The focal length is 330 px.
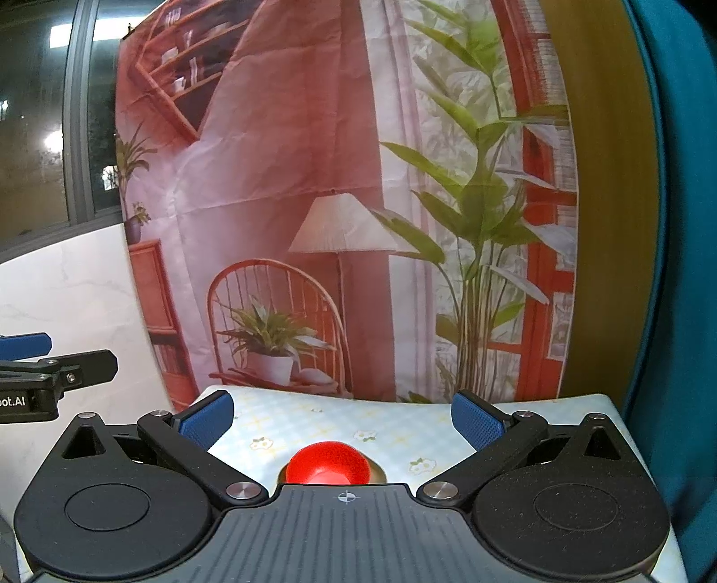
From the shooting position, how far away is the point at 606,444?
0.064 m

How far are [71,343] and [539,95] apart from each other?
1.508 m

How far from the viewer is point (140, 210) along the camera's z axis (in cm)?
85.3

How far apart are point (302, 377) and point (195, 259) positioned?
0.432 m

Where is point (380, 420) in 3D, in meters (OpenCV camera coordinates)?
(0.074, 0.216, 0.648)

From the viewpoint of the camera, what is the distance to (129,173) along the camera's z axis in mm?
828

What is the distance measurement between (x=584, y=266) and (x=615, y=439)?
2.095 ft

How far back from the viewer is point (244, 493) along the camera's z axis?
0.056 m

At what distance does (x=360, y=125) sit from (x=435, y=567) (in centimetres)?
68.6

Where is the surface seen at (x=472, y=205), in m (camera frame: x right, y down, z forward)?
(0.243, -0.203, 0.576)

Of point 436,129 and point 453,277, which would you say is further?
point 453,277

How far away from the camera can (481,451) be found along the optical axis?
0.226 ft

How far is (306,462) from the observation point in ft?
1.512

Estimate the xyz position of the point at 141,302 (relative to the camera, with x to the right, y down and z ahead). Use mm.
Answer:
(-675, -35, 980)

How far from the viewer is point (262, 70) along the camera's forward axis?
0.599 meters

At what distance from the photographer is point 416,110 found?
543 millimetres

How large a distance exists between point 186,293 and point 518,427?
0.960 metres

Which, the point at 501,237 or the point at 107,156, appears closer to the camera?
the point at 501,237

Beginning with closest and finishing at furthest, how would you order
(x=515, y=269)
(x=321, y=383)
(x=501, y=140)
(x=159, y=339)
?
(x=501, y=140) → (x=515, y=269) → (x=321, y=383) → (x=159, y=339)

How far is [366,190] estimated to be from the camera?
63.3 cm

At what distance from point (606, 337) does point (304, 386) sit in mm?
758

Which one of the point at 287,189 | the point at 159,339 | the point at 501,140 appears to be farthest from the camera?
the point at 159,339
